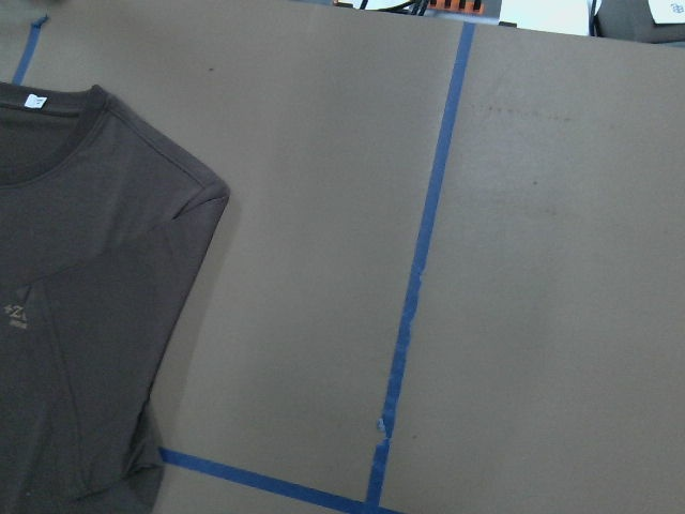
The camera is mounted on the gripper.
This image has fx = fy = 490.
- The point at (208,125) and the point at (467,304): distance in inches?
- 10.5 in
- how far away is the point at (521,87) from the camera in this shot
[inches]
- 16.1 in
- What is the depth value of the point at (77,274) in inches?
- 16.4 in
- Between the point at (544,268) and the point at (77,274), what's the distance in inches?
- 14.9 in
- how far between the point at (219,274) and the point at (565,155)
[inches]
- 11.5 in
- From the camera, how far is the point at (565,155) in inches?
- 15.4 in
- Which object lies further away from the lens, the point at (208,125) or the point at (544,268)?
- the point at (208,125)
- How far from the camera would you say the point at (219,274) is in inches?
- 15.8 in
